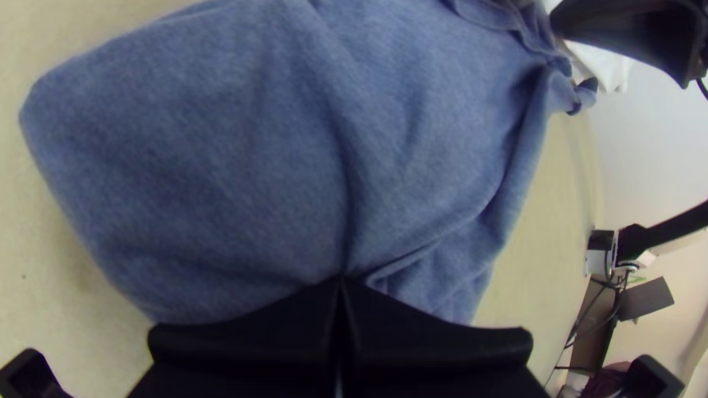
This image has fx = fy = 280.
The depth of the spot at pixel (365, 85) is 11.4 cm.
In the comparison between the spot at pixel (540, 277) and the spot at pixel (556, 336), the closer to the camera is the spot at pixel (540, 277).
In this image, the depth of the spot at pixel (291, 13) is roughly 9.5 cm.
Going straight from the spot at pixel (365, 85) to the spot at pixel (540, 277) covers 25.9 cm.
Along the camera's viewing axis, the spot at pixel (332, 240) is 10.8 cm out.
The spot at pixel (186, 155) sits 8.0 cm from the camera.
